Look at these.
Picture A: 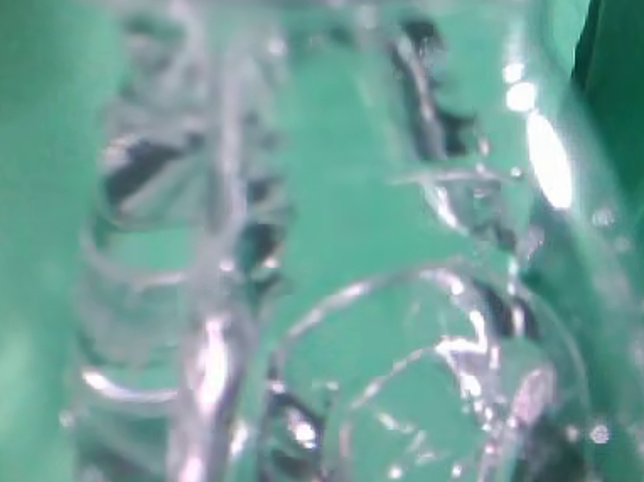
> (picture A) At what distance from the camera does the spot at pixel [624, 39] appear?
42.2 cm
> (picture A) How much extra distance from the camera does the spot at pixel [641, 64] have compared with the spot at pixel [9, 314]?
25.4 cm
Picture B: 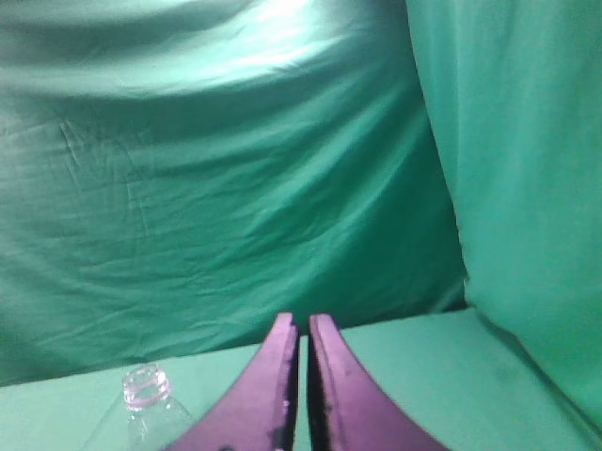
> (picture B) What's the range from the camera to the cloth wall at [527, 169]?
41.0 cm
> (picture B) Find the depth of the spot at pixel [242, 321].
74.4 cm
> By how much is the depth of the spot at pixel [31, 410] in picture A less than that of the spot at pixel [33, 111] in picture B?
53.9 cm
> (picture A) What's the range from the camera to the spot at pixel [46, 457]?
17.4 cm
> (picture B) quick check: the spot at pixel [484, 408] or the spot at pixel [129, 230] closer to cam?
the spot at pixel [484, 408]
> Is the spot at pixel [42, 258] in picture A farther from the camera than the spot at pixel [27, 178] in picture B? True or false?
false
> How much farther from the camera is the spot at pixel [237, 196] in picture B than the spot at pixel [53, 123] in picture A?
55.7 cm
